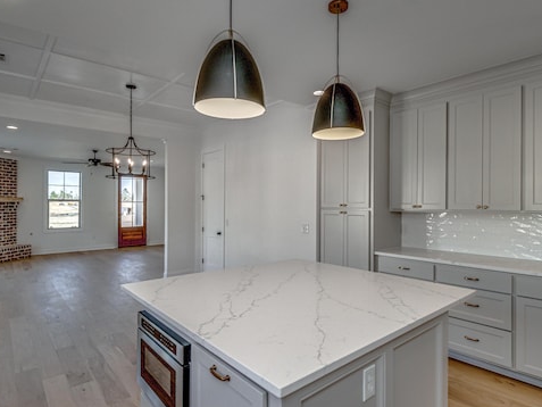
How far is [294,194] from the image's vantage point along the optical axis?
4.32 meters

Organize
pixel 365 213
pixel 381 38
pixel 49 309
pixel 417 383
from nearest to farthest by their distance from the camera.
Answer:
pixel 417 383
pixel 381 38
pixel 365 213
pixel 49 309

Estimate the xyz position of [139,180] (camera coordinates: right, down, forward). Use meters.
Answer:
(-4.37, -0.77, 11.14)

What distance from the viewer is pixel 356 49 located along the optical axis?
2617 mm

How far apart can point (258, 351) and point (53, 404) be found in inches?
84.0

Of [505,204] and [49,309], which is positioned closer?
[505,204]

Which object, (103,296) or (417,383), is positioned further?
(103,296)

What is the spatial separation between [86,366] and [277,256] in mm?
2470

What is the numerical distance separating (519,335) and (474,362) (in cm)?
51

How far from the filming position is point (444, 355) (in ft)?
5.50

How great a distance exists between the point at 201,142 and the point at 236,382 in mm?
5589

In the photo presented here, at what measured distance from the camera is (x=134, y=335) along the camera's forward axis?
353cm

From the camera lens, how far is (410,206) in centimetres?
348

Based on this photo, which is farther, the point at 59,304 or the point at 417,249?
the point at 59,304

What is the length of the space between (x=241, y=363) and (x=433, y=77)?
315 centimetres

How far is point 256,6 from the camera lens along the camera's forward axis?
2071 mm

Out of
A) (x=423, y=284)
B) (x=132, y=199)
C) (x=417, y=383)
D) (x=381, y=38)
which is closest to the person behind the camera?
(x=417, y=383)

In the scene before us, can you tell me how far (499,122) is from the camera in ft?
9.53

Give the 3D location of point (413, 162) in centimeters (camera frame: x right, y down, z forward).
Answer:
(150, -44, 349)

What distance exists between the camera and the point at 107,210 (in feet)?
33.9

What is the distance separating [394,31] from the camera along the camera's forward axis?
7.68ft

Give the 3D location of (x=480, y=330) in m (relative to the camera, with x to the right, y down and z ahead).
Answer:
(1.75, 1.06, 2.73)

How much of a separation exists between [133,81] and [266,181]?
81.8 inches
